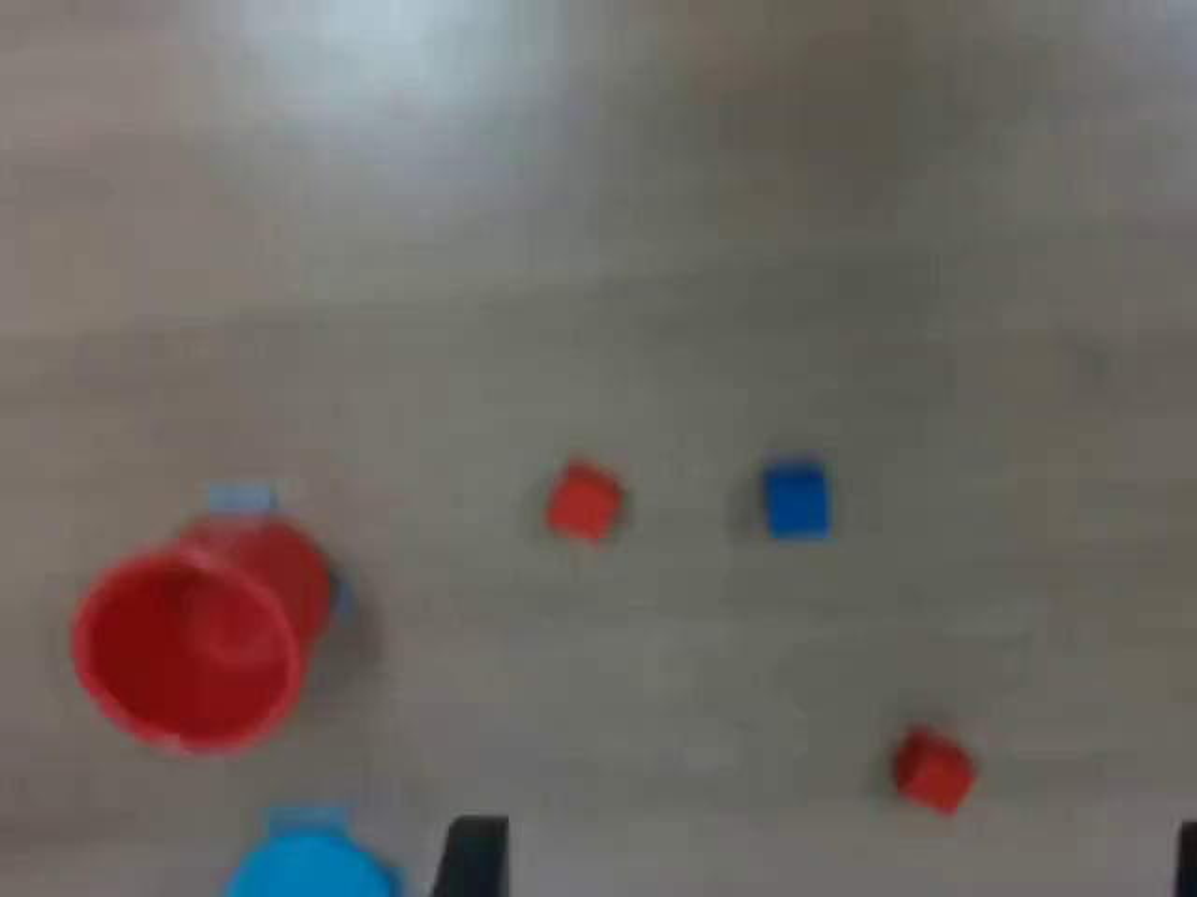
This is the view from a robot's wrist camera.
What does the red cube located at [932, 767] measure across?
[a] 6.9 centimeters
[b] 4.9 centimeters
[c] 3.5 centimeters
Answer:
c
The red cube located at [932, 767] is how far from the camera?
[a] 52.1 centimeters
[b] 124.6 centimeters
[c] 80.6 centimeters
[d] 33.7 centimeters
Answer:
a
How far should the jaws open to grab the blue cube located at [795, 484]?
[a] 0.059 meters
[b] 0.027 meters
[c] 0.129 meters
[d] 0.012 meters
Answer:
b
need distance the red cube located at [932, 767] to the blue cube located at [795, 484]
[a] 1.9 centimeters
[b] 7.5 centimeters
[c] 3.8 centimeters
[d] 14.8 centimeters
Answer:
d
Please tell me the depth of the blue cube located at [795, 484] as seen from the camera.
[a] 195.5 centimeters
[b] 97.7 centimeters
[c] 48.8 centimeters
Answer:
c
